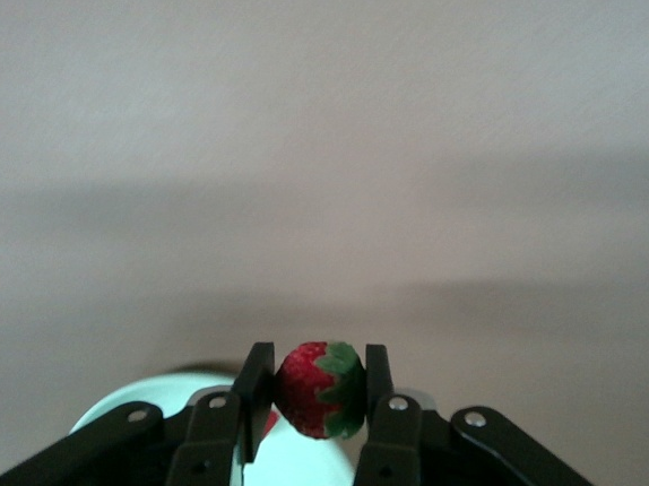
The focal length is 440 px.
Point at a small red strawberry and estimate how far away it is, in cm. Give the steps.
Pixel: (318, 390)
Endpoints: (319, 341), (319, 439)
Apparent size = 439 - 341 = 98 px
Physical size ≈ 3.0 cm
Depth = focal length · physical size / apparent size = 440 · 3.0 / 98 = 13.5 cm
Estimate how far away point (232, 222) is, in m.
0.256
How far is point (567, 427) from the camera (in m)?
0.262
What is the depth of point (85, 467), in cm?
9.1
